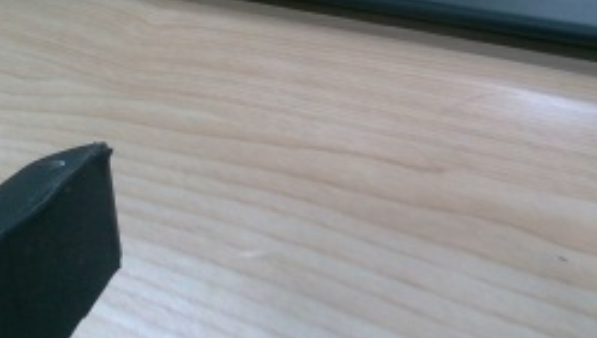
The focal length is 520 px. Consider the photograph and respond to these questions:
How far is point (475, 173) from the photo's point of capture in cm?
16.2

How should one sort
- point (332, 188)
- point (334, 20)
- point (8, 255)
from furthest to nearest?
point (334, 20) > point (332, 188) > point (8, 255)

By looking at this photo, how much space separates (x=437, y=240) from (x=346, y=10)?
126 mm

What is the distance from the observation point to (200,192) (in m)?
0.164

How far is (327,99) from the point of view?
0.191 meters

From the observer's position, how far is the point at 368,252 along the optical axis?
146 millimetres

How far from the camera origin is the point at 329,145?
17.5 centimetres

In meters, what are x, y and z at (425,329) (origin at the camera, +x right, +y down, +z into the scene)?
(0.031, 0.039, 0.130)

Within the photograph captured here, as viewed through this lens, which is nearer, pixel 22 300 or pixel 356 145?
pixel 22 300

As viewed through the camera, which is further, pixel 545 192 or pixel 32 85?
pixel 32 85

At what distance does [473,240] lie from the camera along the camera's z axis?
0.146m

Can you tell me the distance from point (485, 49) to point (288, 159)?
0.099m

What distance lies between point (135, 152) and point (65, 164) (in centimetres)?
10.0

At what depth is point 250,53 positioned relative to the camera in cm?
21.4

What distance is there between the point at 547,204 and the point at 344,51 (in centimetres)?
10.0

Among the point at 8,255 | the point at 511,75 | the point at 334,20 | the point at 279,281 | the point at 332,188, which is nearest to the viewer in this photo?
the point at 8,255

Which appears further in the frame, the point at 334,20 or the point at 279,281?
the point at 334,20

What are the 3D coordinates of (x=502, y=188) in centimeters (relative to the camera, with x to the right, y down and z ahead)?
(6.3, 0.6, 15.8)

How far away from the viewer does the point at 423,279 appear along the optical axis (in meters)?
0.139

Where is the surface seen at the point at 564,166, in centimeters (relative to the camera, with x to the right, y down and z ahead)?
(8.5, -0.1, 16.2)

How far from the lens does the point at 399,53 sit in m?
0.208

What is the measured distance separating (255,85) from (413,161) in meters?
0.069

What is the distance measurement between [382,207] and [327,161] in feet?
0.082
